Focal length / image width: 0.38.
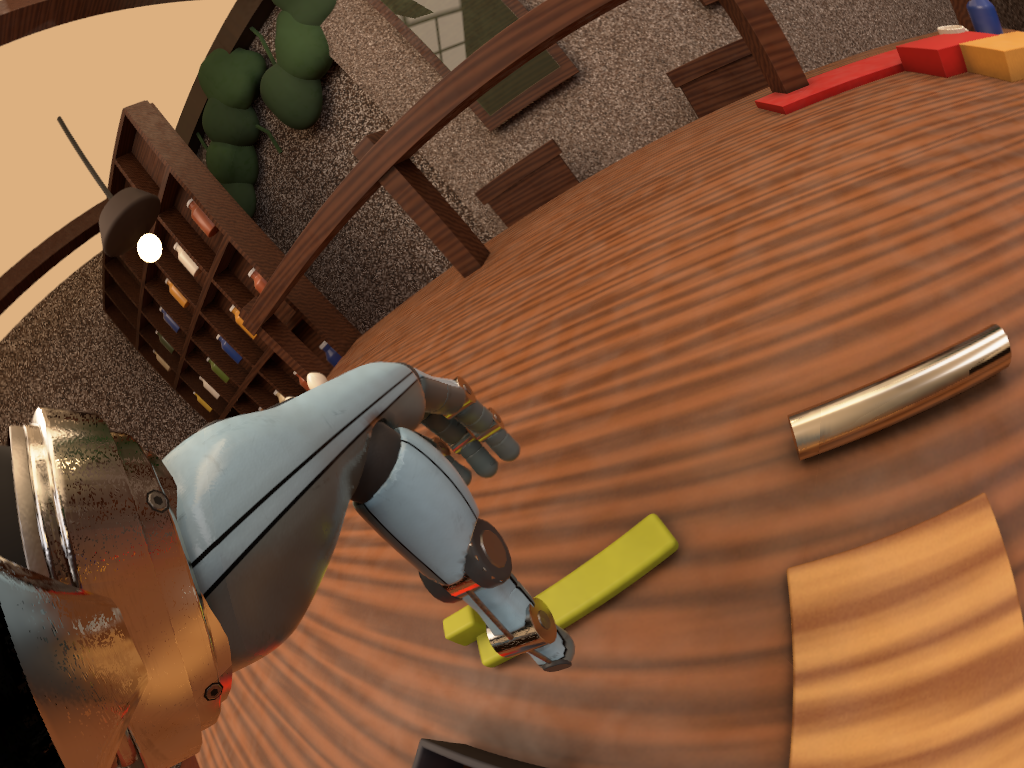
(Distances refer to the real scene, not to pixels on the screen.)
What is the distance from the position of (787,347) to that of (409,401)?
0.881 feet

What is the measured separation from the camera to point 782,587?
5.81 inches

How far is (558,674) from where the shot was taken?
190mm

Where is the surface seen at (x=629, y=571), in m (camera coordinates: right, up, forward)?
(0.068, -0.109, 0.204)

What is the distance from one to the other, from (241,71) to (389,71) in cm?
116.5

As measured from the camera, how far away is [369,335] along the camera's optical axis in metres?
1.593

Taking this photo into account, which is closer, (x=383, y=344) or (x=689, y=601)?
(x=689, y=601)

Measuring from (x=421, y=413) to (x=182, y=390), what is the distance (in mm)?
3723

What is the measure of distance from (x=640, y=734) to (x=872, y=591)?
0.433ft

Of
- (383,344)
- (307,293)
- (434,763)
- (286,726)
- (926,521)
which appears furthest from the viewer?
(307,293)

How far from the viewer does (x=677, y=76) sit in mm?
1210

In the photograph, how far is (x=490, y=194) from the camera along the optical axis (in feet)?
5.901

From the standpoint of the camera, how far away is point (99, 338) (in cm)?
217.9

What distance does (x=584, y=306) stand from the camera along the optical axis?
501 millimetres

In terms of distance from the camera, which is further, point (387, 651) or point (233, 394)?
point (233, 394)

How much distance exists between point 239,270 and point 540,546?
2.102 meters

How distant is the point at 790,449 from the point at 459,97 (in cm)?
94.4

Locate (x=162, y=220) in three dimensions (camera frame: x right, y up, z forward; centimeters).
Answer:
(-181.3, 84.8, 134.4)

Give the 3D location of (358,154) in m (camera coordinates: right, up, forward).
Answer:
(-0.418, 0.624, 0.890)

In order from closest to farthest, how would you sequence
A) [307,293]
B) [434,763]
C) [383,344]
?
[434,763], [383,344], [307,293]

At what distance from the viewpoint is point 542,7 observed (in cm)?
56.4

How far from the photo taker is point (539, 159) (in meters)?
1.628

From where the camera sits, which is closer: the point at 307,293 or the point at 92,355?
the point at 307,293
